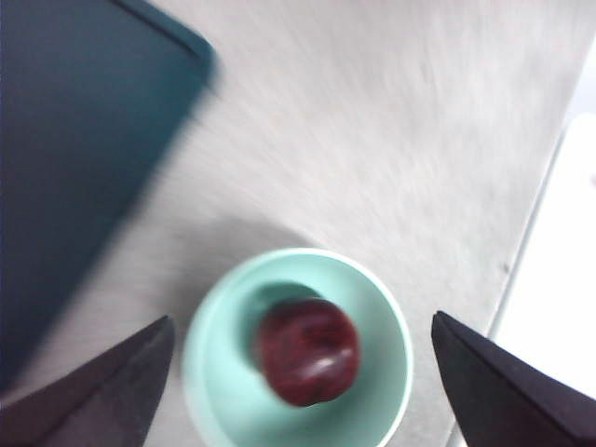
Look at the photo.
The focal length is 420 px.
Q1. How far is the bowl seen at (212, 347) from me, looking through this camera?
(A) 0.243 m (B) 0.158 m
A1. A

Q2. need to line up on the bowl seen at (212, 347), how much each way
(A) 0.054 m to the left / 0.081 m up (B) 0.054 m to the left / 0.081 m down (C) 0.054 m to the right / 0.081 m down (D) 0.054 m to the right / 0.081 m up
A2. B

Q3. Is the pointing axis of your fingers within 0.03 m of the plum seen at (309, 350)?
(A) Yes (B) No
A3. B

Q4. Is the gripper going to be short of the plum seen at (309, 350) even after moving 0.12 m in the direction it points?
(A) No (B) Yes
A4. A

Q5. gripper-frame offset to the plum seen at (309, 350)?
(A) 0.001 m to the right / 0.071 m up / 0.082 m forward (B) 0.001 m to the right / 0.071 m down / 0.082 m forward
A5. B

